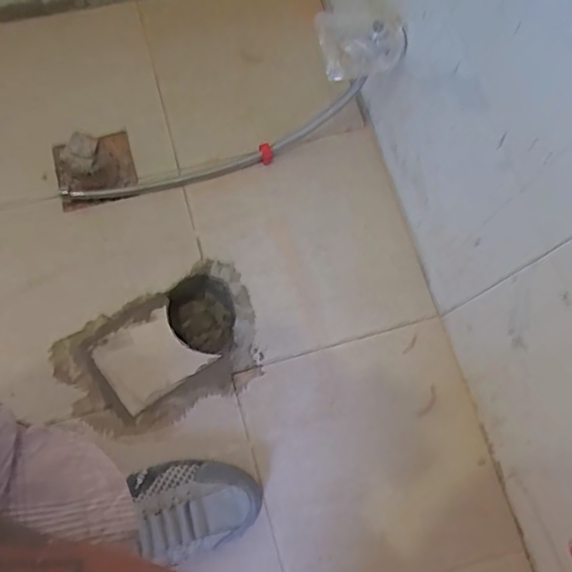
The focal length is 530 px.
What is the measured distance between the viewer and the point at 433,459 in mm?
664

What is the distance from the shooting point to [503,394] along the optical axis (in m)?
0.59

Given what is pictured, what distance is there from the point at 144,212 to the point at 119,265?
3.32 inches

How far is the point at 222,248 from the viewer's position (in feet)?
2.35

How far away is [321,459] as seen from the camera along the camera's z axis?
66.2 cm

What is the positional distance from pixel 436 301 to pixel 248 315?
0.25 meters

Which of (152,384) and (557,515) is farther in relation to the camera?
(152,384)

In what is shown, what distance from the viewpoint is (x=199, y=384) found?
67.8 centimetres

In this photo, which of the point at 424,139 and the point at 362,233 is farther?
the point at 362,233

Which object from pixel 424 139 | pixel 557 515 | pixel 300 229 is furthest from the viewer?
pixel 300 229

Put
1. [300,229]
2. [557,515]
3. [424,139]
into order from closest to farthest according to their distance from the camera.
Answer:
[557,515], [424,139], [300,229]

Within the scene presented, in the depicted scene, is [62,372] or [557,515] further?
[62,372]

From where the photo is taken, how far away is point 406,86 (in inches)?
25.18

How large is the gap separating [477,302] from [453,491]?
240mm

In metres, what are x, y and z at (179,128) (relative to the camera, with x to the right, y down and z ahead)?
(-0.158, -0.235, 0.793)

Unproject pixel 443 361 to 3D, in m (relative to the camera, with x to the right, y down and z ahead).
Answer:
(0.205, 0.099, 0.695)

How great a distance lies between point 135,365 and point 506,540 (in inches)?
19.71

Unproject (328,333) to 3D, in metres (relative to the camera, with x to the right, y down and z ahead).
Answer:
(0.055, 0.062, 0.694)

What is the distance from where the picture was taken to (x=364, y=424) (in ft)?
2.20

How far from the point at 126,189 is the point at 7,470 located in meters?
0.56

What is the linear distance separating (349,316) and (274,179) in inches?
8.54

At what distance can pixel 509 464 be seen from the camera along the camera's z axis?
0.62 meters

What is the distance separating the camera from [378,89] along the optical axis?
0.70 metres
